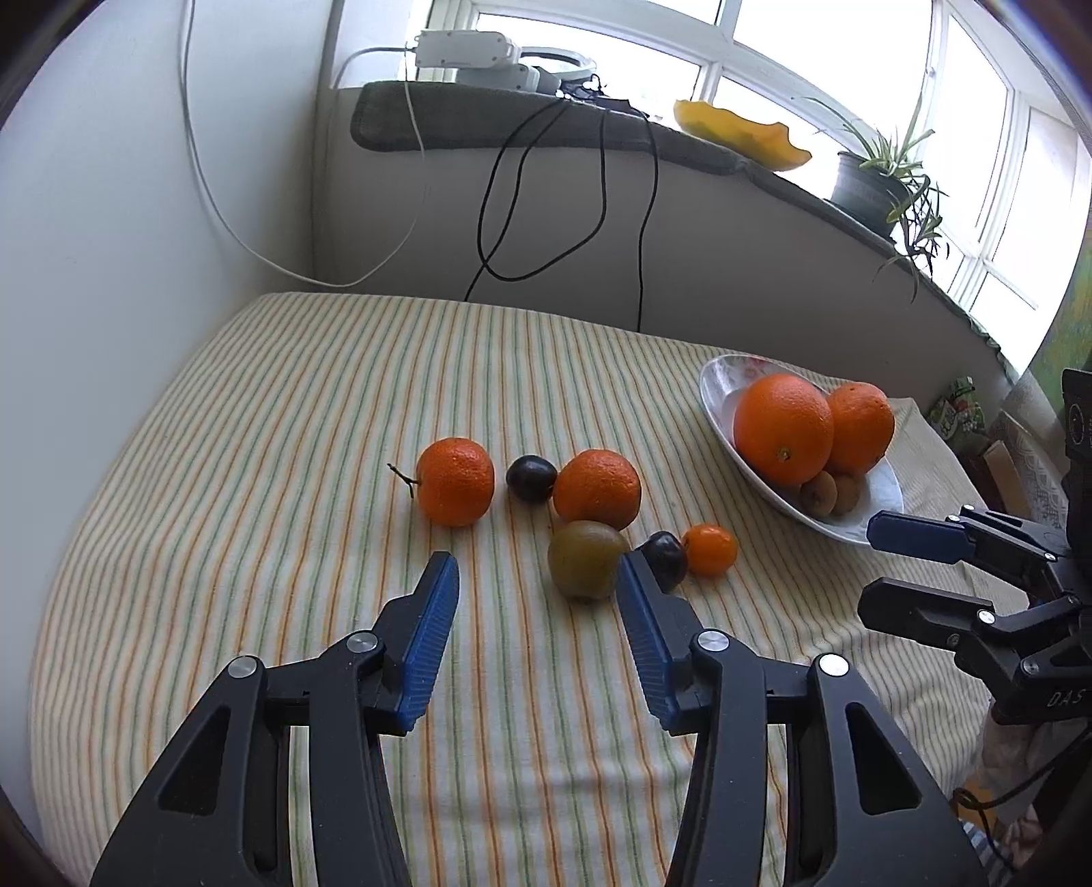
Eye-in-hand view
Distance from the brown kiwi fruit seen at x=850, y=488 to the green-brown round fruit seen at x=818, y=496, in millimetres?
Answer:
31 mm
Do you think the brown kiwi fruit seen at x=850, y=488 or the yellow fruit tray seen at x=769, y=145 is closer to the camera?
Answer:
the brown kiwi fruit
